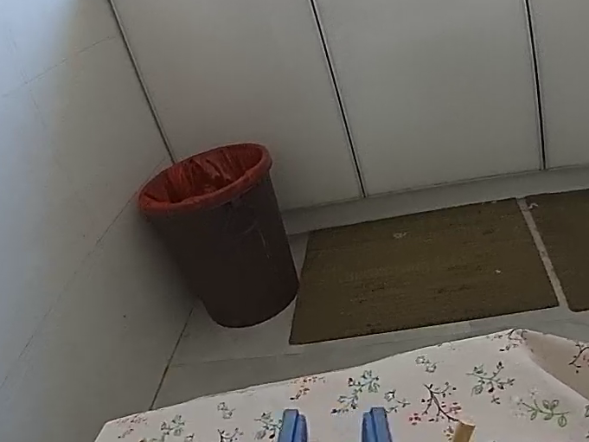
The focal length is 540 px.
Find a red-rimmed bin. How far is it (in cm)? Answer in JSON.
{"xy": [212, 208], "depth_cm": 87.7}
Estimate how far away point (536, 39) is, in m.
0.899
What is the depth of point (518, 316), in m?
0.892
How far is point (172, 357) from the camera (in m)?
1.047
